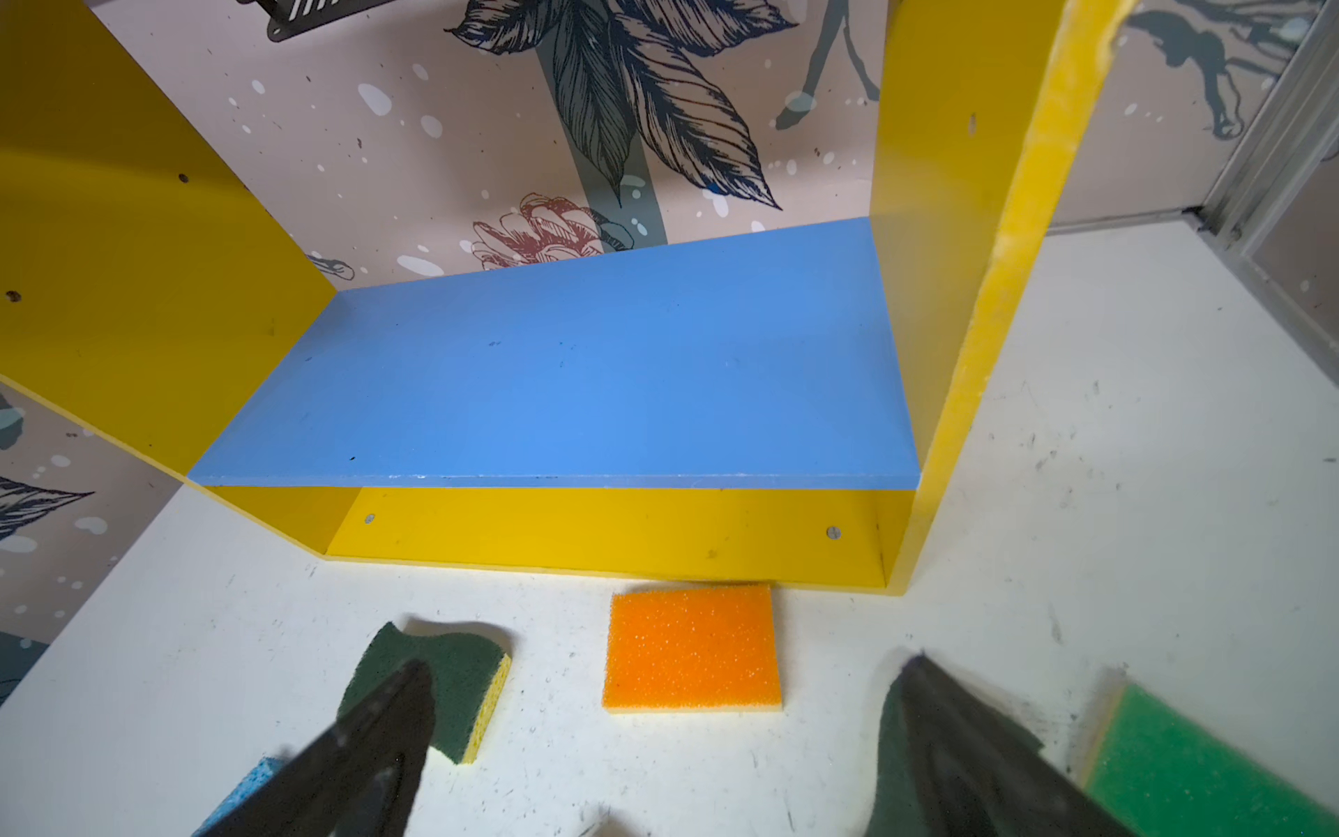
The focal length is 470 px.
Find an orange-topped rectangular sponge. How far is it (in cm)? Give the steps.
Pixel: (690, 640)
Endpoints: (608, 649), (775, 647)
Size in the image = √((775 - 608)² + (649 - 647)²) = 167 px
Physical size ≈ 11.2 cm
Depth = focal length × physical size / size in the image = 470 × 11.2 / 167 = 31.5 cm
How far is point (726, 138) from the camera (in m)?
0.507
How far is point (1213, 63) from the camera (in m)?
0.401
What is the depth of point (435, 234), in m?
0.640
